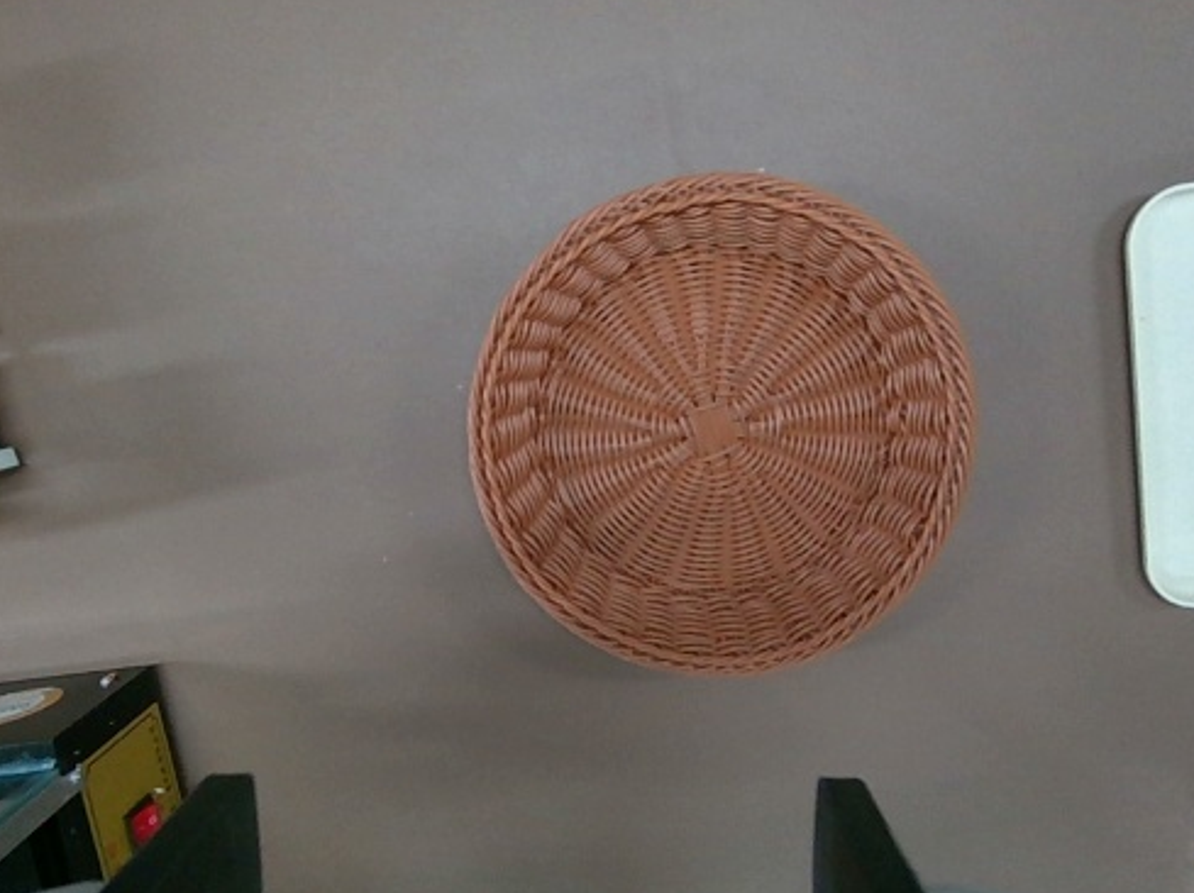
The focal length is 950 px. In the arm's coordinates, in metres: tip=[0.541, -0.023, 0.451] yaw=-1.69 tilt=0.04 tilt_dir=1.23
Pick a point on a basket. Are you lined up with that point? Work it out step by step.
Basket: pixel (721, 420)
Spot straight below the gripper: (617, 462)
Error right in the picture ≈ 0.065 m
Error up in the picture ≈ 0.026 m
Picture right, in the arm's axes = (cos(yaw), sin(yaw)) = (cos(-1.69), sin(-1.69)) = (-0.119, -0.993)
Picture up, in the arm's axes = (-sin(yaw), cos(yaw)) = (0.993, -0.119)
Move = error right × picture right + error up × picture up = 0.065 × (-0.119, -0.993) + 0.026 × (0.993, -0.119) = (0.018, -0.068) m
New position = tip + move = (0.541, -0.023) + (0.018, -0.068) = (0.559, -0.091) m
Distance to move = √(0.018² + (-0.068)²) = 0.070 m
Lined up (within 0.02 m)? 0.070 ≥ 0.02, so no
